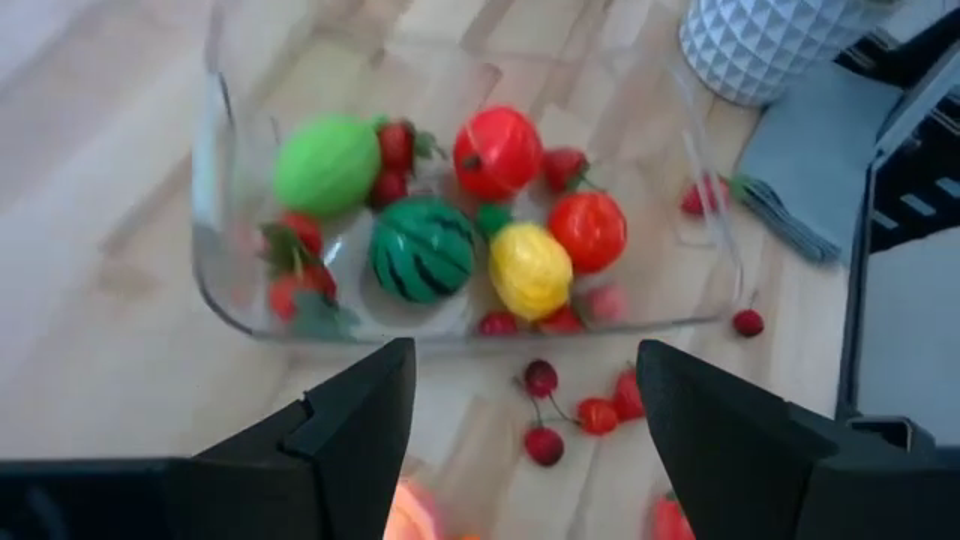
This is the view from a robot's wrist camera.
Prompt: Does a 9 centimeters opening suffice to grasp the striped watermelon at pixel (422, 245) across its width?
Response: yes

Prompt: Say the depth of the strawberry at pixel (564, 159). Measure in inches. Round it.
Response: 13 inches

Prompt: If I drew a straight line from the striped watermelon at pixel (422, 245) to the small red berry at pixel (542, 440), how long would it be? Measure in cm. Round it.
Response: 13 centimeters

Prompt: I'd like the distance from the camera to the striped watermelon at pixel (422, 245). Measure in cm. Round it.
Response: 25 centimeters

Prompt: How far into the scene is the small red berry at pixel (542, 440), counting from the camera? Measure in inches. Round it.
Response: 11 inches

